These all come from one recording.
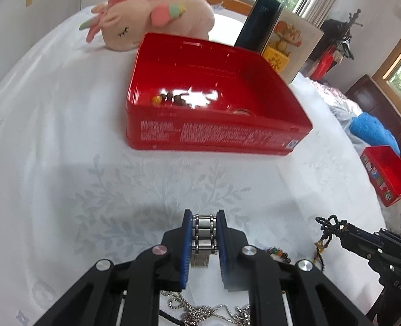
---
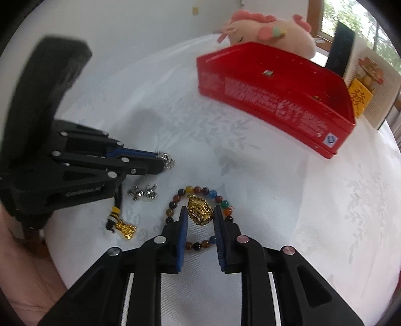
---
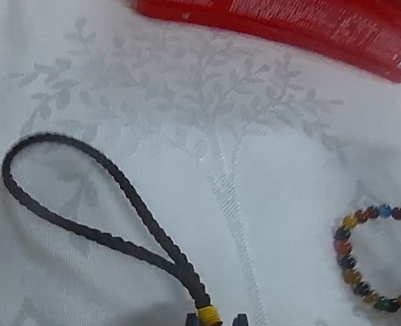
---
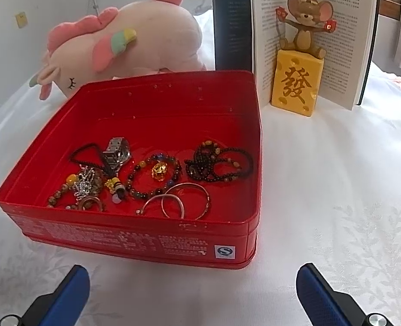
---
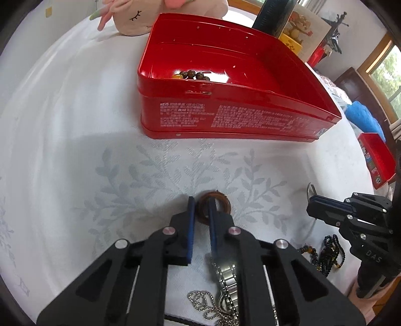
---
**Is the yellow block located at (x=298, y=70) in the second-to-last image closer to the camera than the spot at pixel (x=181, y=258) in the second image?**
No

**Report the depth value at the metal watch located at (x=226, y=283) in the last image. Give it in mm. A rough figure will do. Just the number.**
97

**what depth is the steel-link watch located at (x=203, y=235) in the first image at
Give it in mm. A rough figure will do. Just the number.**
110

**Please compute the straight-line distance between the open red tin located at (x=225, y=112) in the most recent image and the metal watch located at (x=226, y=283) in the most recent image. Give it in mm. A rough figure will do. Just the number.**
139

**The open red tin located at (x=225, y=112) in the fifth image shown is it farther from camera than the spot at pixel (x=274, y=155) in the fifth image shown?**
No

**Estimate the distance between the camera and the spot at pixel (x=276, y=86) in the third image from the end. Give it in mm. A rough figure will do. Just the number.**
218

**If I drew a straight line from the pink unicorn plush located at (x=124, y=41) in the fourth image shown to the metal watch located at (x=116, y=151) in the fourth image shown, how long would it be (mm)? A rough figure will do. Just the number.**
186

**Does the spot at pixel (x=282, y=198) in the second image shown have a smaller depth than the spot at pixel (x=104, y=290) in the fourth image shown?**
Yes

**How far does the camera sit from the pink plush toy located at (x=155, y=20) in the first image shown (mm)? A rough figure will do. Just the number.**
274

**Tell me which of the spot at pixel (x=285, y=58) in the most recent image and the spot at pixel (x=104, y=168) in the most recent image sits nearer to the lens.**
spot at pixel (x=104, y=168) in the most recent image

